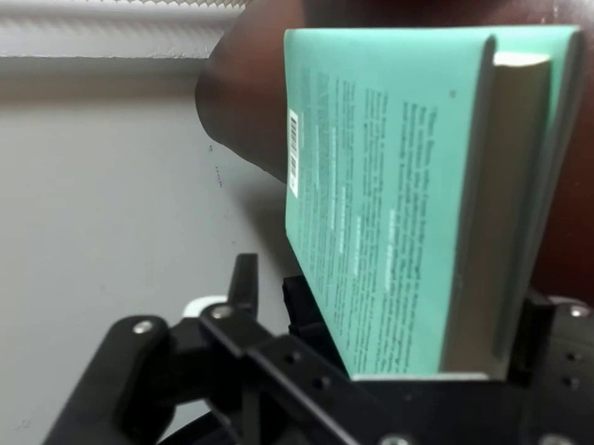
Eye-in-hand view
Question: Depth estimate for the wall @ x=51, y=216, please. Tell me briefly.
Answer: The wall @ x=51, y=216 sits about 61.4 cm away.

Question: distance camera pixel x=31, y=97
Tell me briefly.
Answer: 65.8 cm, roughly.

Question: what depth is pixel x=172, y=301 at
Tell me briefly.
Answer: About 63.6 cm.

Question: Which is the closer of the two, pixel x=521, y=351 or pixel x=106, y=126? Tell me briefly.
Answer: Pixel x=521, y=351, it seems.

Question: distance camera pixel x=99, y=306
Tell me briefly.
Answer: Close to 59.6 cm.

